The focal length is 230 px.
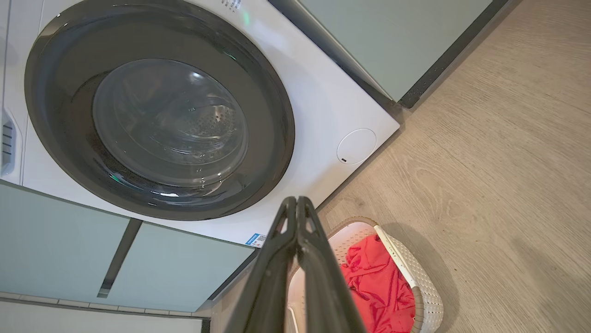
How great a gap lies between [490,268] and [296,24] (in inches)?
21.89

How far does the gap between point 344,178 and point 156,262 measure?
682 mm

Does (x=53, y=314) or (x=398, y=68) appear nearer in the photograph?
(x=398, y=68)

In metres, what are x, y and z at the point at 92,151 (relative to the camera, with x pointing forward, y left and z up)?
(0.464, 0.420, 0.029)

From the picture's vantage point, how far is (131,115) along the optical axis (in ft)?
1.518

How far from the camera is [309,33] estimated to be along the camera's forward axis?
0.437 metres

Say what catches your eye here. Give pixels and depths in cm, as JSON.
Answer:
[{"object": "basket", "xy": [416, 273], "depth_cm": 35.4}]

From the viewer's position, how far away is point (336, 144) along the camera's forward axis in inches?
23.43

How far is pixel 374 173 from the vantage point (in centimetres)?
64.8

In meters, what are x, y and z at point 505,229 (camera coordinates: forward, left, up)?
(0.379, -0.368, -0.112)

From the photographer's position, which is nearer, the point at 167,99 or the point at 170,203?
the point at 167,99

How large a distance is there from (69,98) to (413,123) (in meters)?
0.761

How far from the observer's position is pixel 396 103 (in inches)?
22.83

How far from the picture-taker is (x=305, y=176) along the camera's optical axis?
0.640m

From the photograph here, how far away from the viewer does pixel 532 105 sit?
41.4 centimetres

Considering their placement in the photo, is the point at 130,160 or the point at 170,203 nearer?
the point at 130,160

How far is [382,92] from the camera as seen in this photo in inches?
21.50

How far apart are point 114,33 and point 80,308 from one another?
3.866ft
